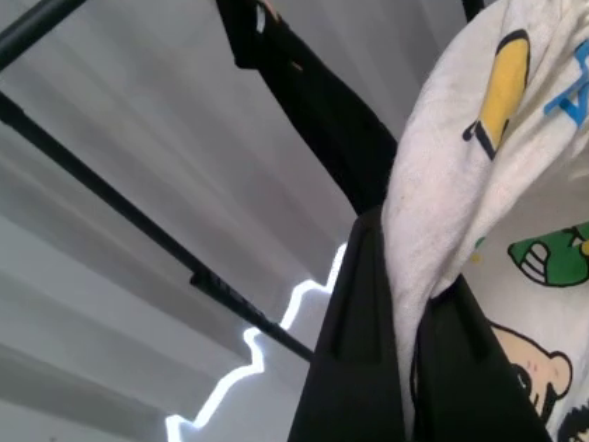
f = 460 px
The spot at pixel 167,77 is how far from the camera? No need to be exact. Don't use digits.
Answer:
One hundred nine centimetres.
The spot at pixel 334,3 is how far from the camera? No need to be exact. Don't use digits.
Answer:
One hundred twenty-three centimetres.
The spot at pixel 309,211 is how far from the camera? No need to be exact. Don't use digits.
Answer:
One hundred forty-eight centimetres.
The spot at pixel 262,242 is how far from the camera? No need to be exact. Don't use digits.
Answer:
One hundred forty-three centimetres.
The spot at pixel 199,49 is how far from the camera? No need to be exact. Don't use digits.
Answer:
One hundred ten centimetres.
